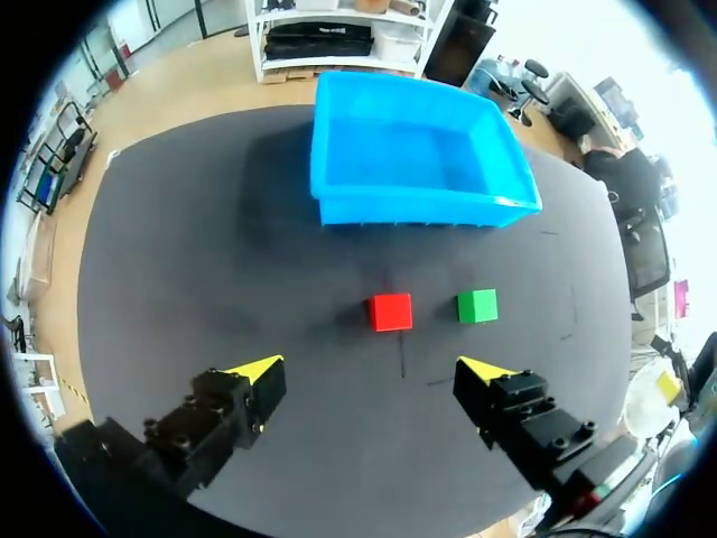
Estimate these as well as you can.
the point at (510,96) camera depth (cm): 116
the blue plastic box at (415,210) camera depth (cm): 20
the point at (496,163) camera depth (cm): 24
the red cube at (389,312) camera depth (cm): 19
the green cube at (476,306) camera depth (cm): 20
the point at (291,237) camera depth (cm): 22
